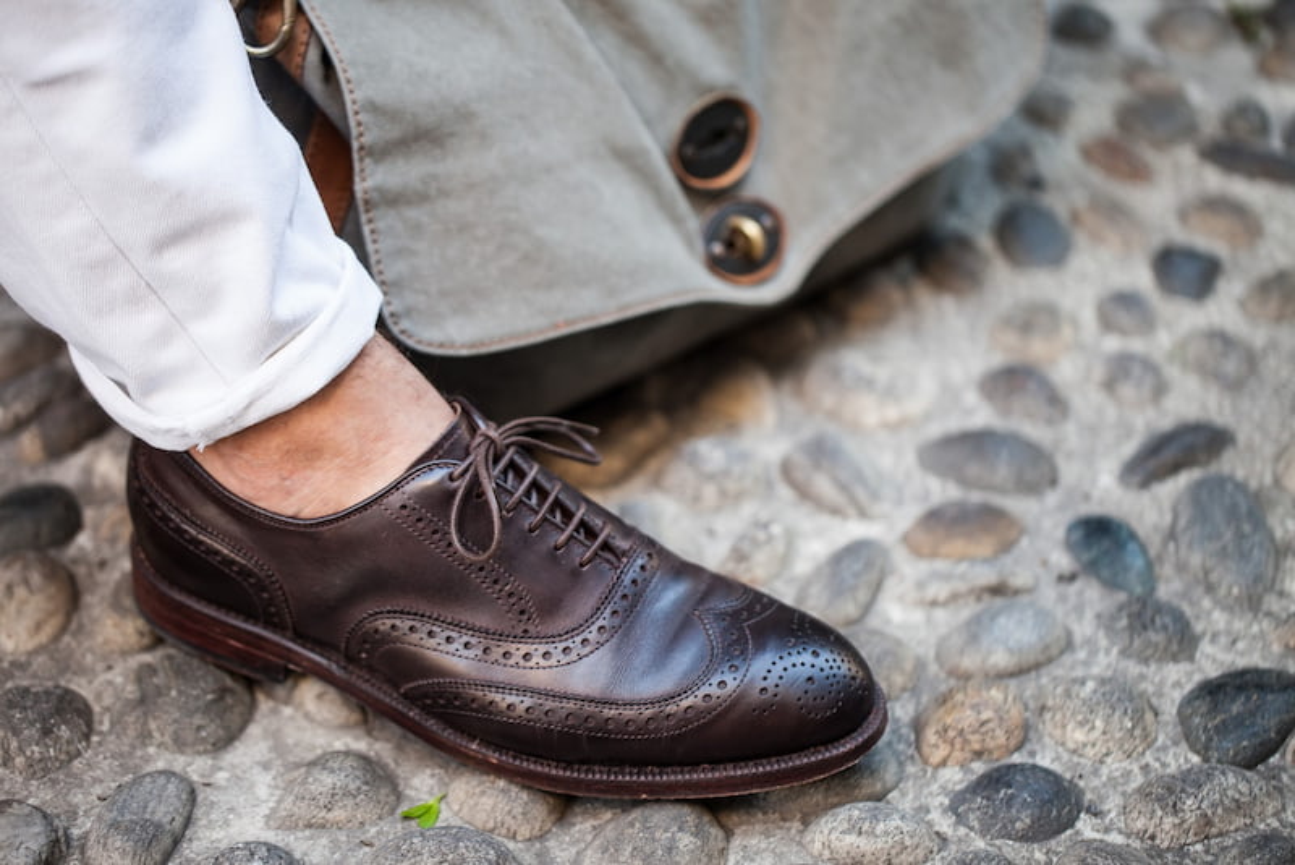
How long is the brown leather shoe near x=510, y=626 from one end to the other?
0.294 metres or so.
What's the actual width across the shoelace bow near x=499, y=457?
0.061 metres wide.
I'm curious how long the smooth gray stone near x=1198, y=805 is.
Estimated 0.059 metres.
The rolled trouser hem near x=261, y=381 is how far from the smooth gray stone near x=1198, y=805?
Around 0.381 metres.
From the shoelace bow near x=499, y=457, how far is the leather sole near x=507, y=763?
approx 0.118 metres
